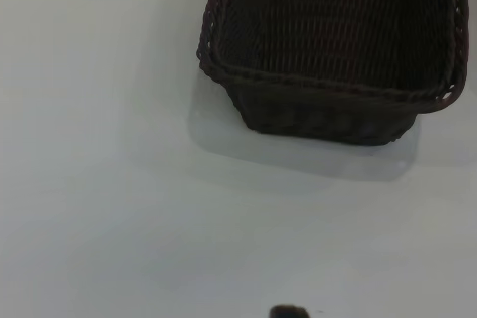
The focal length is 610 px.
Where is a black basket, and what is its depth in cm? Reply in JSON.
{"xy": [327, 49], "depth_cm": 58.4}
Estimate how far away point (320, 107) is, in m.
0.478
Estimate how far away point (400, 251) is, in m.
0.500
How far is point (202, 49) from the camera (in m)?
0.473
